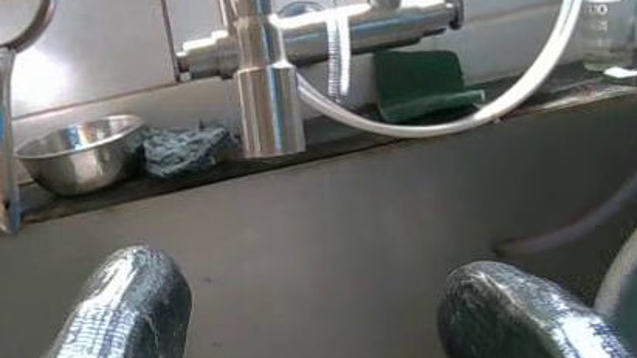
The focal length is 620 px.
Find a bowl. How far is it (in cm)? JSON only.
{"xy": [84, 157], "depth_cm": 39.9}
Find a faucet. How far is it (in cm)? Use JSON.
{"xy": [261, 48], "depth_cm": 22.7}
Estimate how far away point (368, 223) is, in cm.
44.5
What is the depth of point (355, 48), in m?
0.409
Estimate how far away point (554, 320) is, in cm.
7.2
